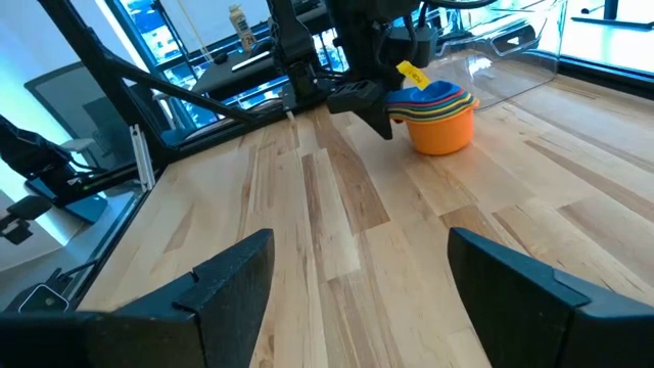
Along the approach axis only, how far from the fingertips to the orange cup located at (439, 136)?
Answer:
Approx. 29.7 cm.
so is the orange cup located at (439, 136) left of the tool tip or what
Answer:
No.
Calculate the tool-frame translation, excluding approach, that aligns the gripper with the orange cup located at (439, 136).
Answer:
Right 11.7 cm and down 2.9 cm.
